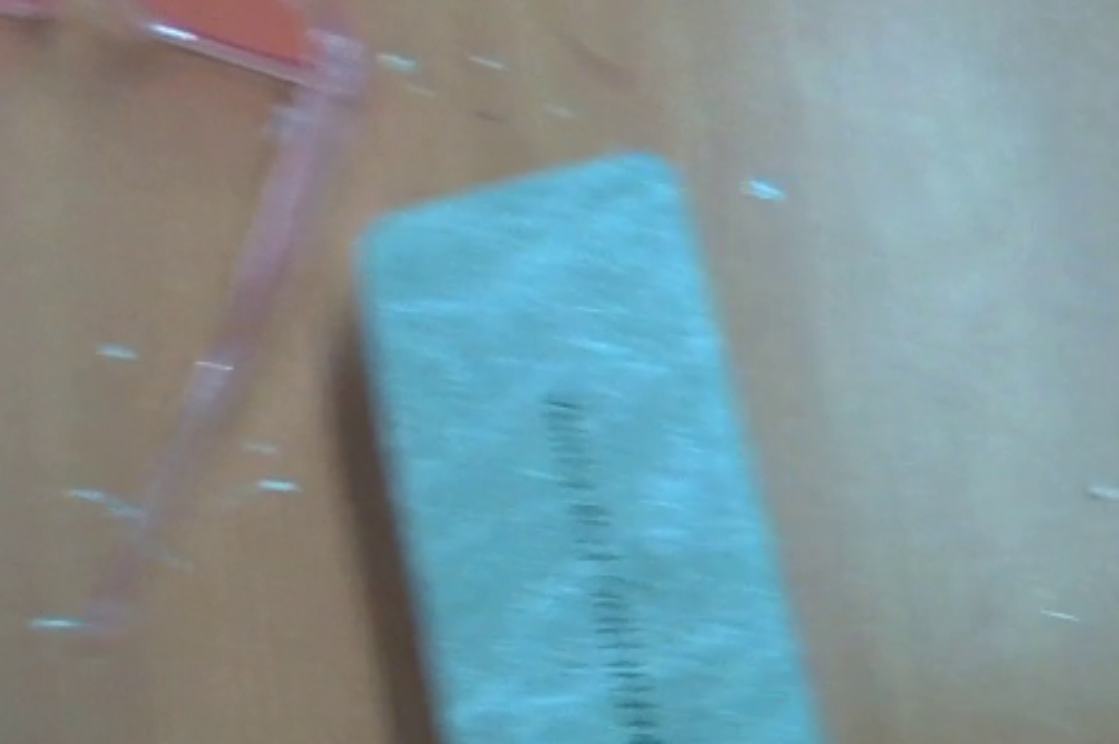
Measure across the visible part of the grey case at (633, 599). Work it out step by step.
Real span ≈ 6.5 cm
Edges: (423, 650), (775, 565)
Apparent span = √((775 - 423)² + (650 - 565)²) = 362 px
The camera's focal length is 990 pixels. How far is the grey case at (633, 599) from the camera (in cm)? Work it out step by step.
Depth = focal length · real span / apparent span = 990 · 6.5 / 362 = 17.8 cm
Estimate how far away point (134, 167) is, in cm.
24.5
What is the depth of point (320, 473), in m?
0.227
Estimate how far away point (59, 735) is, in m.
0.230
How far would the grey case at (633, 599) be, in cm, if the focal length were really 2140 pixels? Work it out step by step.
Depth = focal length · real span / apparent span = 2140 · 6.5 / 362 = 38.4 cm
